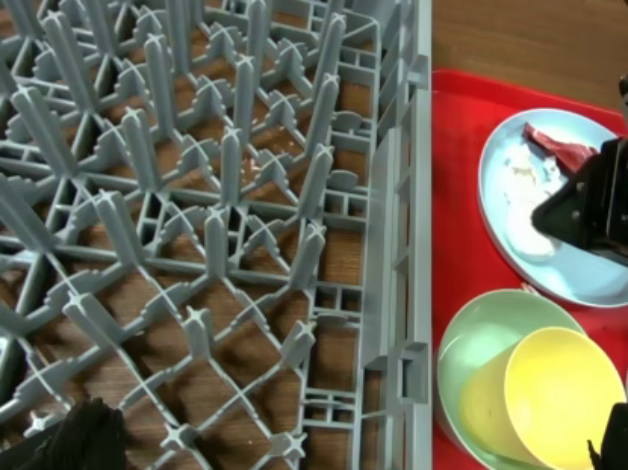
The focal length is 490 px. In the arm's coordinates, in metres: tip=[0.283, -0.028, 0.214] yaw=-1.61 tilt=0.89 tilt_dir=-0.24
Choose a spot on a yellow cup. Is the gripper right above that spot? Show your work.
Yellow cup: at (539, 396)
Where the gripper would land: (273, 453)
Error right in the picture ≈ 0.168 m
Error up in the picture ≈ 0.038 m
Picture right, in the arm's axes = (cos(yaw), sin(yaw)) = (cos(-1.61), sin(-1.61)) = (-0.039, -0.999)
Picture up, in the arm's axes = (-sin(yaw), cos(yaw)) = (0.999, -0.039)
Move = error right × picture right + error up × picture up = 0.168 × (-0.039, -0.999) + 0.038 × (0.999, -0.039) = (0.031, -0.169) m
New position = tip + move = (0.283, -0.028) + (0.031, -0.169) = (0.314, -0.197) m
Distance to move = √(0.031² + (-0.169)²) = 0.172 m
Lined up (within 0.02 m)? 0.172 ≥ 0.02, so no
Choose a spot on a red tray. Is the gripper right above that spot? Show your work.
Red tray: at (475, 102)
Where the gripper would land: (273, 453)
Error right in the picture ≈ 0.159 m
Error up in the picture ≈ 0.302 m
Picture right, in the arm's axes = (cos(yaw), sin(yaw)) = (cos(-1.61), sin(-1.61)) = (-0.039, -0.999)
Picture up, in the arm's axes = (-sin(yaw), cos(yaw)) = (0.999, -0.039)
Move = error right × picture right + error up × picture up = 0.159 × (-0.039, -0.999) + 0.302 × (0.999, -0.039) = (0.295, -0.171) m
New position = tip + move = (0.283, -0.028) + (0.295, -0.171) = (0.578, -0.199) m
Distance to move = √(0.295² + (-0.171)²) = 0.341 m
Lined up (within 0.02 m)? 0.341 ≥ 0.02, so no
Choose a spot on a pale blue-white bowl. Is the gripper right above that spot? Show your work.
Pale blue-white bowl: at (577, 275)
Where the gripper would land: (273, 453)
Error right in the picture ≈ 0.235 m
Error up in the picture ≈ 0.139 m
Picture right, in the arm's axes = (cos(yaw), sin(yaw)) = (cos(-1.61), sin(-1.61)) = (-0.039, -0.999)
Picture up, in the arm's axes = (-sin(yaw), cos(yaw)) = (0.999, -0.039)
Move = error right × picture right + error up × picture up = 0.235 × (-0.039, -0.999) + 0.139 × (0.999, -0.039) = (0.130, -0.240) m
New position = tip + move = (0.283, -0.028) + (0.130, -0.240) = (0.413, -0.268) m
Distance to move = √(0.130² + (-0.240)²) = 0.273 m
Lined up (within 0.02 m)? 0.273 ≥ 0.02, so no
